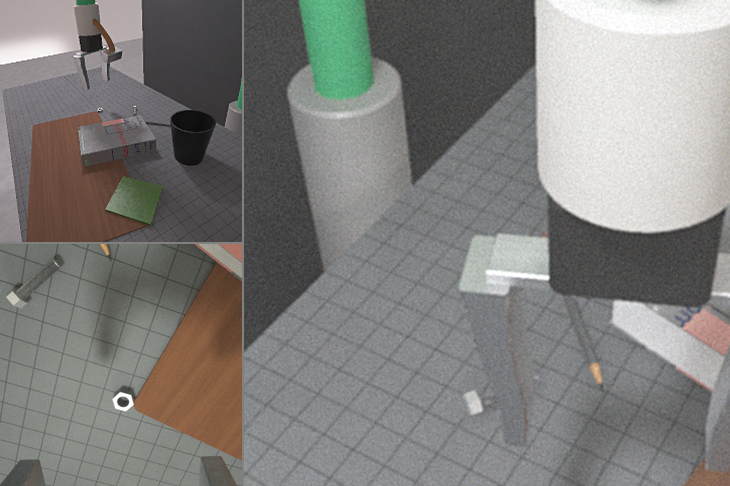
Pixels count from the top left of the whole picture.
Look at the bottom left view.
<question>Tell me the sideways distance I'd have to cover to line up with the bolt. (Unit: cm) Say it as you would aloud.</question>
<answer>Left by seven centimetres.</answer>
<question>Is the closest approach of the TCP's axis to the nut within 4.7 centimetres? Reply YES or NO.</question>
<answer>YES.</answer>
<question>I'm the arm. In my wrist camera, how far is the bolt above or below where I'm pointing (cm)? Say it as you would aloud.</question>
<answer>Up by eight centimetres.</answer>
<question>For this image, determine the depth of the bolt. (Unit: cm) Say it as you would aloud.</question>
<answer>Seventeen centimetres.</answer>
